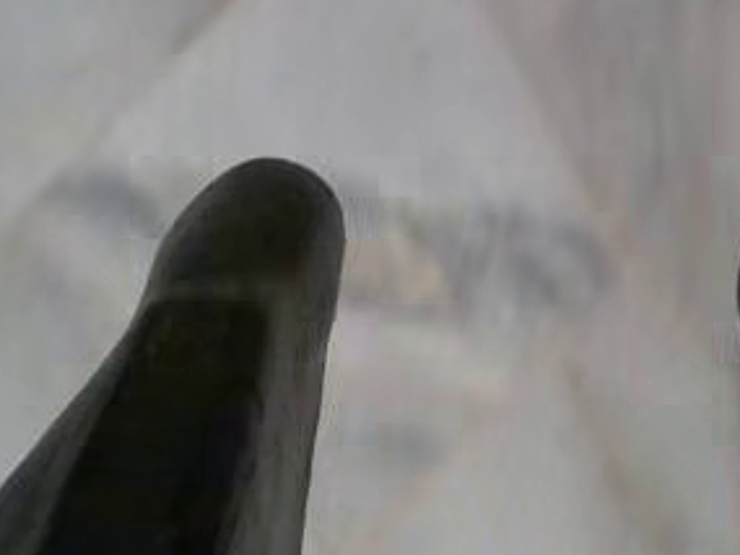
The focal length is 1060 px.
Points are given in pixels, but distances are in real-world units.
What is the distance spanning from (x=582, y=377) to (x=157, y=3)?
1.280 ft

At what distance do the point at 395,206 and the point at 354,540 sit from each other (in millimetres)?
210

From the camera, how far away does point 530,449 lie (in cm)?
65.1

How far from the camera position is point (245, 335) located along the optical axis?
7.3 cm

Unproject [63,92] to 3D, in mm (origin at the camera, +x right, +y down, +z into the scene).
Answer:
(-215, -131, 761)

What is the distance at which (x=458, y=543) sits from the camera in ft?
2.151

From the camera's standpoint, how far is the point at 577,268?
0.654m

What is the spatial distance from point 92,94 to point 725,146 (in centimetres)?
43.2

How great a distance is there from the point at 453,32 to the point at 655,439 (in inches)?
11.39

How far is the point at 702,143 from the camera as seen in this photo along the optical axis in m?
0.645

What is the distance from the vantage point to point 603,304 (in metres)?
0.649

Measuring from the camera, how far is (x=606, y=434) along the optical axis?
64.1cm

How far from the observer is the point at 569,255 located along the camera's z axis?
65.6cm

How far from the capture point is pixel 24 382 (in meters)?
0.732

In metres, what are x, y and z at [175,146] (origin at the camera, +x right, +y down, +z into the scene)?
(-0.130, -0.089, 0.726)

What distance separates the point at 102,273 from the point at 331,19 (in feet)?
0.749

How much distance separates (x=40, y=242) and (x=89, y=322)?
0.069m

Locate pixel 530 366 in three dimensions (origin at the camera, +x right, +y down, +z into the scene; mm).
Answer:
(100, 55, 655)
